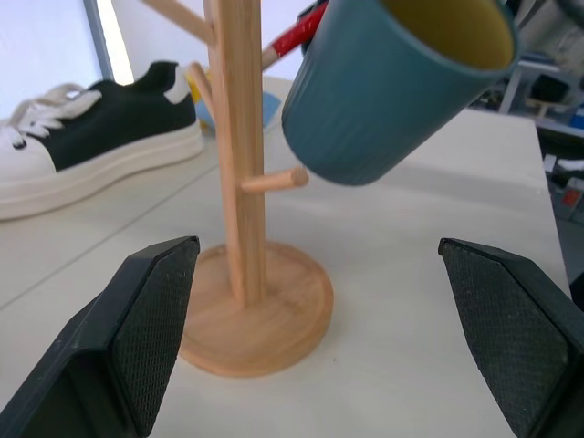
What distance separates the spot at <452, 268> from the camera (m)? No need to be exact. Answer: 0.10
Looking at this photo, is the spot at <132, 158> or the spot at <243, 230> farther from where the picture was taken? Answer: spot at <132, 158>
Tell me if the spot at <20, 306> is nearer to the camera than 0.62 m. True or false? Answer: true
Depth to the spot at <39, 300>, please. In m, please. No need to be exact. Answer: 0.28
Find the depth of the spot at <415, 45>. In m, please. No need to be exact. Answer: 0.12
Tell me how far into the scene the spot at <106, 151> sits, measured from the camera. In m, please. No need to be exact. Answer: 0.37
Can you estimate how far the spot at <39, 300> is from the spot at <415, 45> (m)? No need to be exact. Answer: 0.31
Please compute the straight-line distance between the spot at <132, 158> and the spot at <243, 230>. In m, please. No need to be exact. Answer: 0.23
